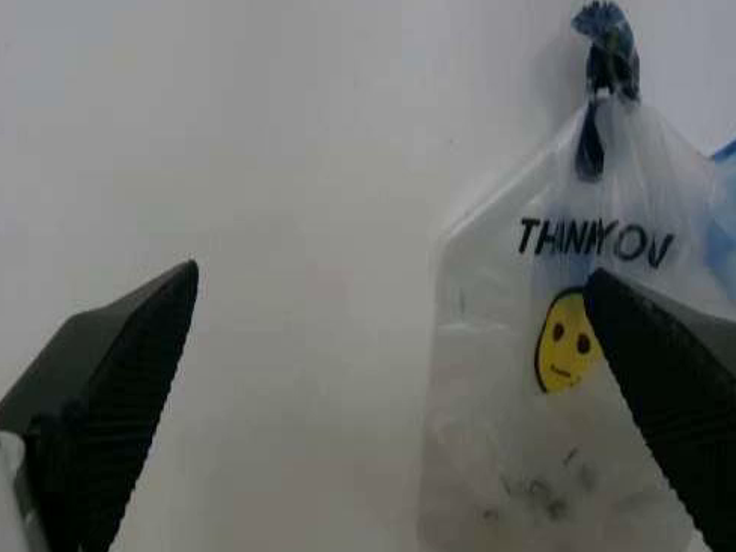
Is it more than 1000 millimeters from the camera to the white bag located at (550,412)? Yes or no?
no
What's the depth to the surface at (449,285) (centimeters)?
44.5
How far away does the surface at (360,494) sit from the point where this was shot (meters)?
0.455
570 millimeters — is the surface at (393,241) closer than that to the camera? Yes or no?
yes
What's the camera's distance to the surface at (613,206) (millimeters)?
470
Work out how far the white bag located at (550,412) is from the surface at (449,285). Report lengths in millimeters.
141
